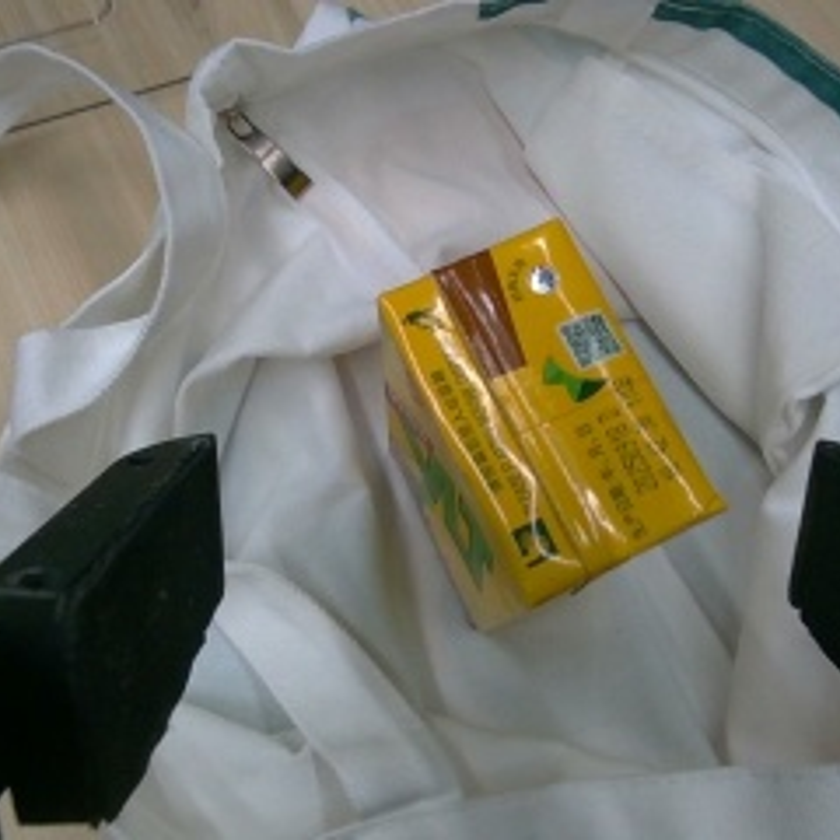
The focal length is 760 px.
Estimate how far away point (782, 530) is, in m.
0.212
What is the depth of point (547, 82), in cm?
25.7
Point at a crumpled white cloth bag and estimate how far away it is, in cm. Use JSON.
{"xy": [743, 264], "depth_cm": 24.1}
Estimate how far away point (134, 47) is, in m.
0.282
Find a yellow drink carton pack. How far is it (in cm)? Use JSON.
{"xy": [537, 460], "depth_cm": 13.3}
